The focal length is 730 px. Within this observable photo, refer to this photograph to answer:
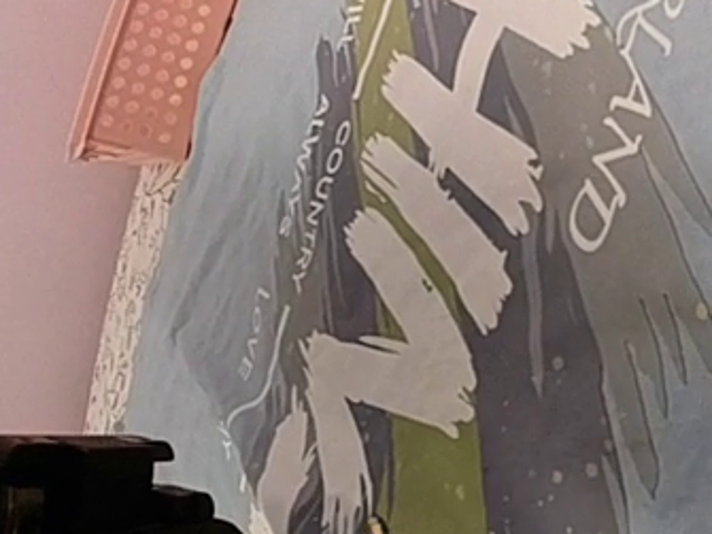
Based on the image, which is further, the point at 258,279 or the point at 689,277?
the point at 258,279

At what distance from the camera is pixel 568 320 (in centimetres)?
16.7

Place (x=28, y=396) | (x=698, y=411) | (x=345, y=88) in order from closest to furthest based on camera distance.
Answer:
(x=698, y=411)
(x=345, y=88)
(x=28, y=396)

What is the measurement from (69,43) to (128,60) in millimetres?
286

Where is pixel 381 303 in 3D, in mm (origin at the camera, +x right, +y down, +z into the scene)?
(9, 12, 243)

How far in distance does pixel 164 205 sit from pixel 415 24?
1.237 ft

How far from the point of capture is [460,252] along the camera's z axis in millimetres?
211

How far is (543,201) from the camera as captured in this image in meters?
0.184

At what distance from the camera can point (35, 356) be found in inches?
30.69

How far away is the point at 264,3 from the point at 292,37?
0.087m

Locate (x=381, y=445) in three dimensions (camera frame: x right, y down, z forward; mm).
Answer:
(8, 56, 225)

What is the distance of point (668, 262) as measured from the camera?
0.471ft

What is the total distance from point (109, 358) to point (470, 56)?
0.554m

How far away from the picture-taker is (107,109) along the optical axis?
0.519 meters

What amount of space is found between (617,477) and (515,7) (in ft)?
0.482

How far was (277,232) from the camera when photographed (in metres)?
0.346

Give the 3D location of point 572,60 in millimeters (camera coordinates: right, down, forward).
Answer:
(57, -57, 186)

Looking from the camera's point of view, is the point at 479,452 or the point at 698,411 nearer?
the point at 698,411

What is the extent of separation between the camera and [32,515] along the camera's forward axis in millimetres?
150

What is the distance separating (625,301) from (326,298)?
148 millimetres

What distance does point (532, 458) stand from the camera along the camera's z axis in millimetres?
166

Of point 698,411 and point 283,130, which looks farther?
point 283,130

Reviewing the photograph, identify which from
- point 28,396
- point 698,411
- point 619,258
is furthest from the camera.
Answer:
point 28,396
